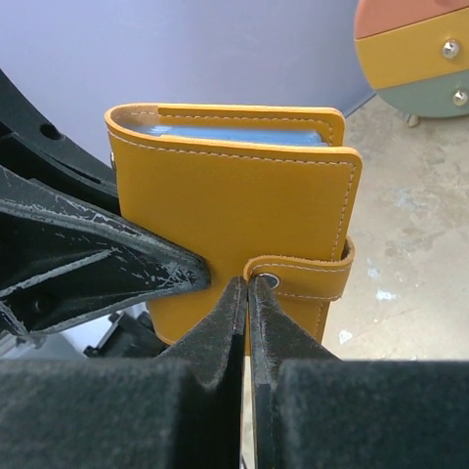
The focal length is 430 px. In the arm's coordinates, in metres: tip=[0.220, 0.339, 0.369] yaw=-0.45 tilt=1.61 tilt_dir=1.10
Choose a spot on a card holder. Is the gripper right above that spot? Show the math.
Card holder: pixel (248, 200)
Going straight down, the gripper lands: below the picture
Gap right in the picture ≈ 0.017 m
Gap up in the picture ≈ 0.008 m
Picture right, in the arm's axes = (cos(yaw), sin(yaw)) = (cos(-0.45), sin(-0.45)) = (0.900, -0.435)
Picture up, in the arm's axes = (-sin(yaw), cos(yaw)) = (0.435, 0.900)
Move = gap right × picture right + gap up × picture up = 0.017 × (0.900, -0.435) + 0.008 × (0.435, 0.900) = (0.019, 0.000) m
Target = tip + move = (0.220, 0.339) + (0.019, 0.000) = (0.239, 0.339) m
Length of the move = √(0.019² + 0.000²) = 0.019 m
Lined up (within 0.02 m)? 0.019 < 0.02, so yes
